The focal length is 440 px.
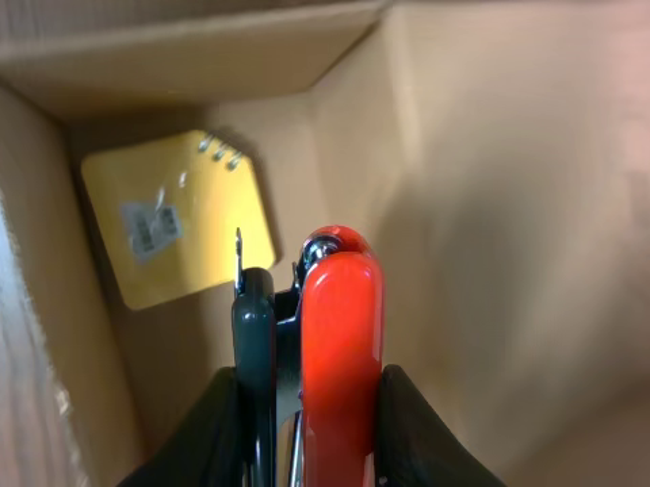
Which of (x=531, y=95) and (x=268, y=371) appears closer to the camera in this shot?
(x=268, y=371)

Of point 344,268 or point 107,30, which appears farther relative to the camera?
point 107,30

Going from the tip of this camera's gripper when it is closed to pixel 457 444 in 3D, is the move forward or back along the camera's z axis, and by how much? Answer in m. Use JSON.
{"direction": "back", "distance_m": 0.033}

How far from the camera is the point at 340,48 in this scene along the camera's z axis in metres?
0.180

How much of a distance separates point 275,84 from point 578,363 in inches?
7.65

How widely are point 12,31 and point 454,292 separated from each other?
0.776 ft

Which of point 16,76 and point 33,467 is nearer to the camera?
point 16,76

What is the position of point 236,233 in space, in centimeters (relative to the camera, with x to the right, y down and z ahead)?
(-4.6, -0.5, 22.7)

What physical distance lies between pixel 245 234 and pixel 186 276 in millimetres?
37

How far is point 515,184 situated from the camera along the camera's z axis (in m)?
0.186

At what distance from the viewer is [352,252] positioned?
82 mm

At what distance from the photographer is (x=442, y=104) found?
0.552 ft

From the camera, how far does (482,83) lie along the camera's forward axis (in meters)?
0.176

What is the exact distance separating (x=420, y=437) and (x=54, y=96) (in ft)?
0.583

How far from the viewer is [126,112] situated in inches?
8.22

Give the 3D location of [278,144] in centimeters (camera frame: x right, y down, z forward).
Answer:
(-2.6, -5.6, 24.5)

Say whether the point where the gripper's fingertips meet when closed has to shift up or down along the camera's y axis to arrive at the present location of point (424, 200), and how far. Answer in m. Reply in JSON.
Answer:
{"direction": "up", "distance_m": 0.051}

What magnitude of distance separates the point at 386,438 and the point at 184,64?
0.144m

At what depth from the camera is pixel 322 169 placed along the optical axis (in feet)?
0.835

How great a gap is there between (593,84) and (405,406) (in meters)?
0.197

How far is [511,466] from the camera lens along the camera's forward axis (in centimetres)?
19.1

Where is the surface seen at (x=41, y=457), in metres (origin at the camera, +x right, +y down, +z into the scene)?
(-0.148, 0.112, 0.219)

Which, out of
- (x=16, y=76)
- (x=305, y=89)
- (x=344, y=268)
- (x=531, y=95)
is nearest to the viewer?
(x=344, y=268)

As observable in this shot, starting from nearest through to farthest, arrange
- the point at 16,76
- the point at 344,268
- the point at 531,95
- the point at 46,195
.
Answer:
the point at 344,268 → the point at 16,76 → the point at 46,195 → the point at 531,95

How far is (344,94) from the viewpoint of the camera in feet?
0.680

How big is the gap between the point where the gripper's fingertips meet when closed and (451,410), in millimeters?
110

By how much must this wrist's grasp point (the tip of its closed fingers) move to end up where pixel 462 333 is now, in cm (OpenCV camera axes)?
(6.0, 0.2, 8.4)
